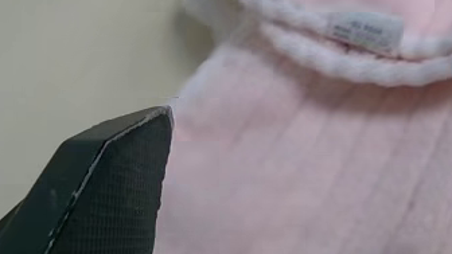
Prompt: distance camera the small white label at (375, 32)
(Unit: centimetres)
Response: approximately 17.1 centimetres

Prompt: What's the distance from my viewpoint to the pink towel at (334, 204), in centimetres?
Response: approximately 14.8 centimetres

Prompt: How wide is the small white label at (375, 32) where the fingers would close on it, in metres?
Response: approximately 0.012 metres

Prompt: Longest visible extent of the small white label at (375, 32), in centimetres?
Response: approximately 2.3 centimetres

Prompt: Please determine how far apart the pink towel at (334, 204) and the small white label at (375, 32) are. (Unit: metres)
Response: approximately 0.057 metres

